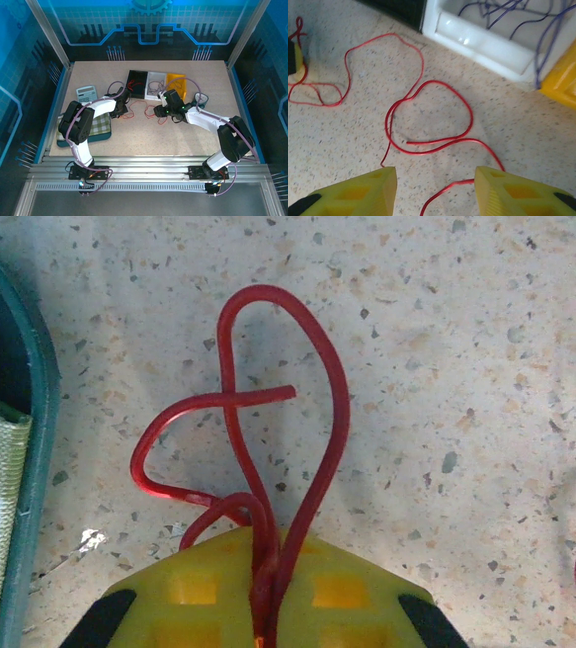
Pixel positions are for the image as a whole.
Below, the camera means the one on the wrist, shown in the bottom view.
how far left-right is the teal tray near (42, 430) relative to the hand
Roughly 0.045 m left.
